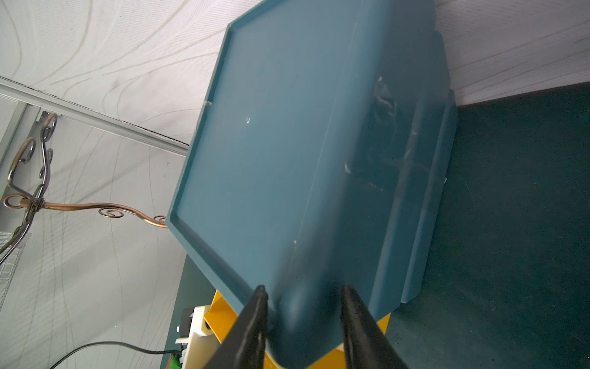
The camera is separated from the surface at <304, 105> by 0.118 metres.
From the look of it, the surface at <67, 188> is 0.515 metres from the camera.
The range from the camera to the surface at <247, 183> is 0.137 metres.
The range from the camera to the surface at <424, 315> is 0.239 metres.
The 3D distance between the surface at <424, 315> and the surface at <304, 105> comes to 0.264 metres.
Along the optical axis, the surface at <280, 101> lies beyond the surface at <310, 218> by 0.044 metres.
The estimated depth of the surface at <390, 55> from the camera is 0.105 metres.
